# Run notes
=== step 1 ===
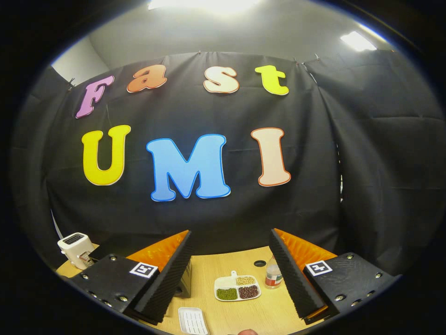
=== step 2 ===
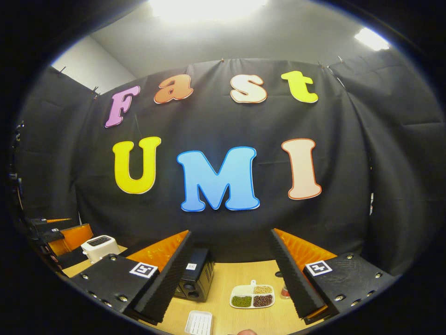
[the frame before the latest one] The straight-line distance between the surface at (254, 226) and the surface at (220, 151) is 45.9cm.
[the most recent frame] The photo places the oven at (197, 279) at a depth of 32.4cm.
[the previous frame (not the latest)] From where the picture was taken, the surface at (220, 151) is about 72.3cm away.
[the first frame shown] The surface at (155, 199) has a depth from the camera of 65.2cm.
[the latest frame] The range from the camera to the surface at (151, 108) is 78.1cm.
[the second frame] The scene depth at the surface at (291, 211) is 66.0cm.
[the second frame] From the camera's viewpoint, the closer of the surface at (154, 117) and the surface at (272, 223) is the surface at (272, 223).
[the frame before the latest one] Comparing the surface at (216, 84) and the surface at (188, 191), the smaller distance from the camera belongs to the surface at (188, 191).
